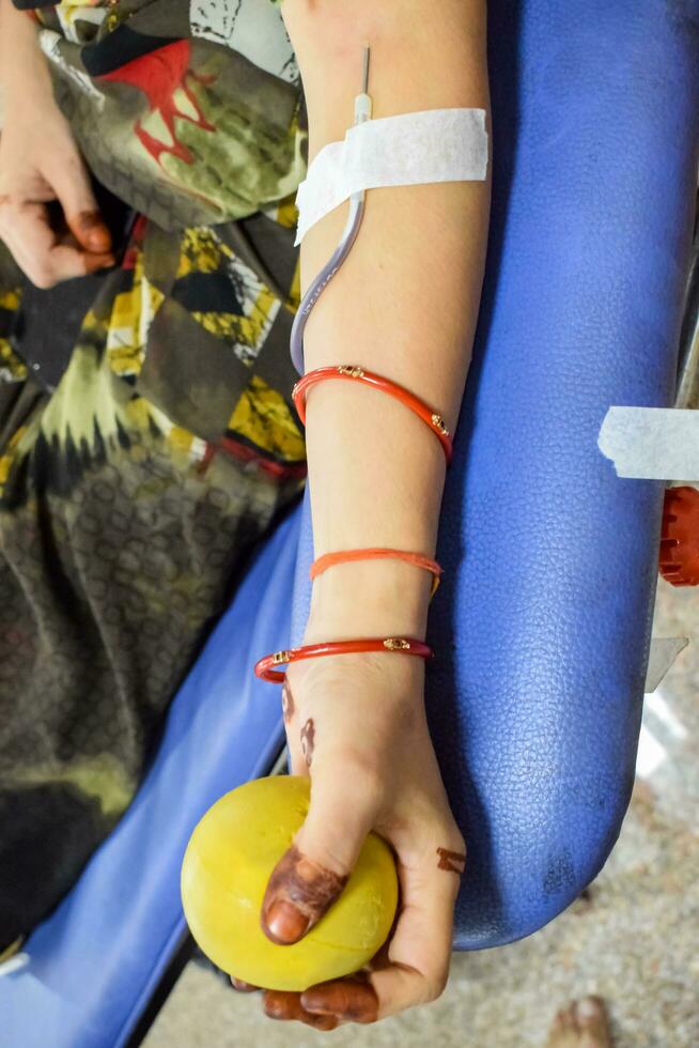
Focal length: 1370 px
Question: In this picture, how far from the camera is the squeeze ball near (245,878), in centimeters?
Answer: Estimated at 44.5 cm.

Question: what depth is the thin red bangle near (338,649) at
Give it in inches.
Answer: Looks like 19.3 in.

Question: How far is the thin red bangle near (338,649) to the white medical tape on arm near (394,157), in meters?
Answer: That's roughly 0.180 m.

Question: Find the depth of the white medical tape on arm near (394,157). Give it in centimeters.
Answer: I'd say 50.2 cm.

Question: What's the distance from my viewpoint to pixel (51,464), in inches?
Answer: About 26.3 in from the camera.

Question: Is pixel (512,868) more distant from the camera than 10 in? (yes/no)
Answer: yes

